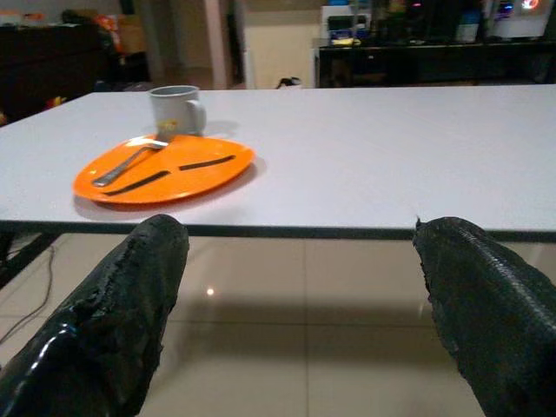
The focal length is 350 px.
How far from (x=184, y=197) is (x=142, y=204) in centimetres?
4.4

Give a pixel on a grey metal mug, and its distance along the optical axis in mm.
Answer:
(178,108), 537 mm

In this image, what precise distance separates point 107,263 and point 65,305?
0.011m

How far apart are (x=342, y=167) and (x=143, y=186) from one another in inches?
9.34

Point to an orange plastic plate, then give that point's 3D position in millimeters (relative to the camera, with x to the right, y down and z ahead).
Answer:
(187, 166), at (-113, -50, 448)

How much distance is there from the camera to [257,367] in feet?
3.010

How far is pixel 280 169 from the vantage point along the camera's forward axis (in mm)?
441

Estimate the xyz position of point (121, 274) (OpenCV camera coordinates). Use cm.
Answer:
(-3.0, 1.3, 6.8)

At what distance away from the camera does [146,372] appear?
7.1 cm

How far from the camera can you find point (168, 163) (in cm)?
46.0

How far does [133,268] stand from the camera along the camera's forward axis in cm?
7.0

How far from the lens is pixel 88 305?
0.198 ft

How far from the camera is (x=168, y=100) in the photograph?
52.4cm

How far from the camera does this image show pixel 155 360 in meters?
0.075

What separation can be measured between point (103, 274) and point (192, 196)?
32.9cm

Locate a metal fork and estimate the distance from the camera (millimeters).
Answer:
(126,164), 452 millimeters

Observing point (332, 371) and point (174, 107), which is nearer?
point (174, 107)

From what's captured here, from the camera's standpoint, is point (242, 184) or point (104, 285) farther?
point (242, 184)

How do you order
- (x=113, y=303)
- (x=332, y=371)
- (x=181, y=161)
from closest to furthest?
(x=113, y=303)
(x=181, y=161)
(x=332, y=371)

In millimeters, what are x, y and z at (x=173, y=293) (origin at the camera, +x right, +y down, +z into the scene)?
(-26, 22, 88)
